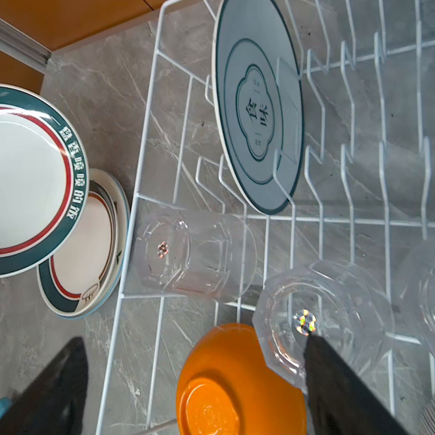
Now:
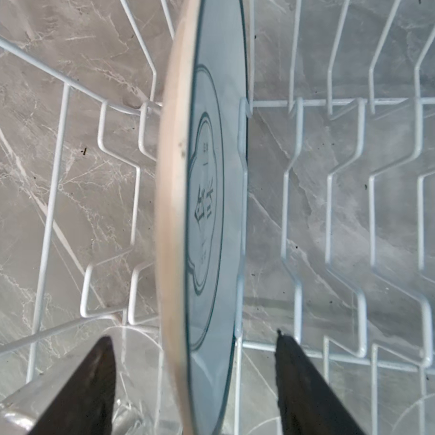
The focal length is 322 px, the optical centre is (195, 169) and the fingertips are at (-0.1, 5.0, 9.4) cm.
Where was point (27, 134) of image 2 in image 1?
[170, 120]
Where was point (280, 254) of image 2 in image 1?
[329, 170]
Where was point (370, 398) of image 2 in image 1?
[384, 256]
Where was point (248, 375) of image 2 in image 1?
[304, 247]
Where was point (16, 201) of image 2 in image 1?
[164, 158]
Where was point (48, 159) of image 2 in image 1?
[181, 131]
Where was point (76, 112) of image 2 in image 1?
[198, 102]
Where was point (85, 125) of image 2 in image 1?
[204, 109]
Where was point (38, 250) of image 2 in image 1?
[173, 180]
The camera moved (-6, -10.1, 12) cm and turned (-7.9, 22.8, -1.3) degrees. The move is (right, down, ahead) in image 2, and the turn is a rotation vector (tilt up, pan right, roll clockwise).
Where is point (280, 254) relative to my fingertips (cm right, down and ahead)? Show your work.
Same point in image 1: (329, 170)
Lens distortion: small
With the camera's turn undone = (329, 170) rotated by (7.9, -22.8, 1.3) degrees = (195, 128)
Parallax in y = 128 − 254 = -126 px
Pixels from centre = 128 − 169 = -41 px
Depth = (focal length × move down − pixels from centre × move ahead) / parallax = (322 × (-10.1) − (-41) × 12) / (-126) = (-3252.2 − (-492)) / (-126) = -2760.2 / (-126) = 21.9 cm
Right of the camera ≈ 5.8 cm
Down from the camera ≈ 5.5 cm
Offset = (right, down, depth) − fingertips = (5.8, 5.5, 21.9) − (-0.1, 5.0, 9.4) = (5.9, 0.5, 12.5) cm
Between the fingers? no
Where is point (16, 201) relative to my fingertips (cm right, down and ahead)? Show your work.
Same point in image 1: (164, 158)
Lens distortion: small
With the camera's turn undone = (164, 158) rotated by (7.9, -22.8, 1.3) degrees = (21, 106)
Parallax in y = 106 − 201 = -95 px
Pixels from centre = 106 − 169 = -63 px
Depth = (focal length × move down − pixels from centre × move ahead) / parallax = (322 × (-10.1) − (-63) × 12) / (-95) = (-3252.2 − (-756)) / (-95) = -2496.2 / (-95) = 26.3 cm
Right of the camera ≈ -14.6 cm
Down from the camera ≈ 2.4 cm
Offset = (right, down, depth) − fingertips = (-14.6, 2.4, 26.3) − (-0.1, 5.0, 9.4) = (-14.5, -2.6, 16.9) cm
Between the fingers? no
